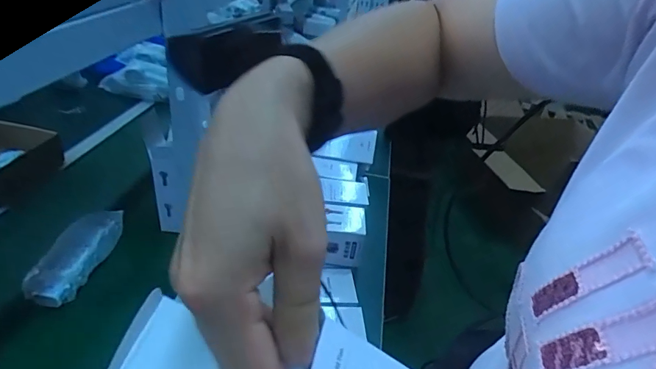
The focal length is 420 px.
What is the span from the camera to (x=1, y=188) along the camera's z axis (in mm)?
762

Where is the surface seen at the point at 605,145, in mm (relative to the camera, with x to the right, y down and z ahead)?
(139, -20, 211)

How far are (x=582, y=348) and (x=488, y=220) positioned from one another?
180.6cm

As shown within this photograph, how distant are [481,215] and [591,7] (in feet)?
5.58

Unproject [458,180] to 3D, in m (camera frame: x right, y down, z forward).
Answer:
(0.529, -0.016, 1.701)

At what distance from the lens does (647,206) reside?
0.16 m

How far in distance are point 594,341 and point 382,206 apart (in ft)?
3.23

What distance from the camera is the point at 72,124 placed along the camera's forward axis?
111.4 cm

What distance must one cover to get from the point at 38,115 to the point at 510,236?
6.009 ft

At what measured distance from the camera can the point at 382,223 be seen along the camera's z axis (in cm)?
115.8

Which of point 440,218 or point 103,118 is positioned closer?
point 103,118

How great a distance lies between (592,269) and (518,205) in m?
1.85

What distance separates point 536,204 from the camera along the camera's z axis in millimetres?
1877

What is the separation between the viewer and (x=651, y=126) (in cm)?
18.4

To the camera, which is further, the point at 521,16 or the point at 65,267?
the point at 65,267

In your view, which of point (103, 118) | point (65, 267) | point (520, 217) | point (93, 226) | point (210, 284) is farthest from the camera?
point (520, 217)

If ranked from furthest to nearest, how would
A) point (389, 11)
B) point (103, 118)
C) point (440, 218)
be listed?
point (440, 218) → point (103, 118) → point (389, 11)

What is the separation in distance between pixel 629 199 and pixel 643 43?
0.09m

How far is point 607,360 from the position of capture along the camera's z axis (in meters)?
0.15

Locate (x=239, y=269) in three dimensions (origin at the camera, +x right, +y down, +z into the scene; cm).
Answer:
(-3.4, 3.3, 16.1)

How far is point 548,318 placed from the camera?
0.18 metres

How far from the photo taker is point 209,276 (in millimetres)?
158

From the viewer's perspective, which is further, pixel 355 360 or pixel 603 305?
pixel 355 360
